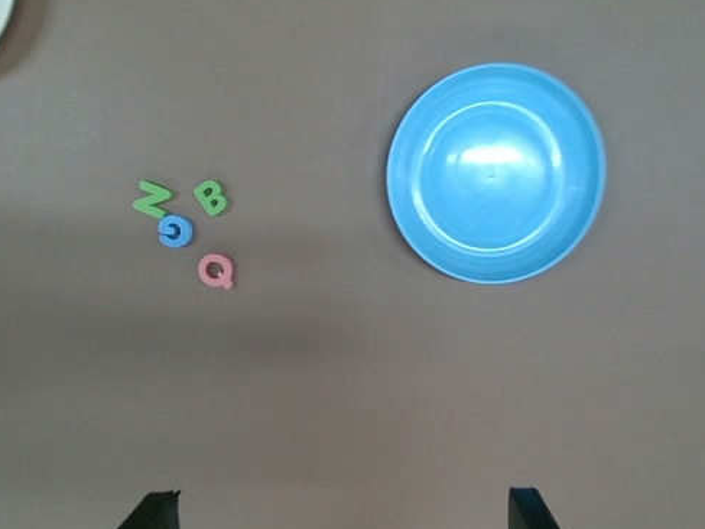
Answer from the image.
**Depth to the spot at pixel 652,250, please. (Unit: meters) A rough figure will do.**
The spot at pixel 652,250 sits about 0.53 m away.

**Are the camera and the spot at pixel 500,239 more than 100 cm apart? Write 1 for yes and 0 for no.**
0

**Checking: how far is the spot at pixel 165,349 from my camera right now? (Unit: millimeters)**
It's about 581 mm away.

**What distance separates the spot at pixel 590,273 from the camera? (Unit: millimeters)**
Maybe 538 mm.

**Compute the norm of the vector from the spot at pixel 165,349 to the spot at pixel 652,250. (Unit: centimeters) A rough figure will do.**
I'd say 50 cm.

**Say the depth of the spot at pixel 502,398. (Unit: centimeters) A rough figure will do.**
Looks like 56 cm.

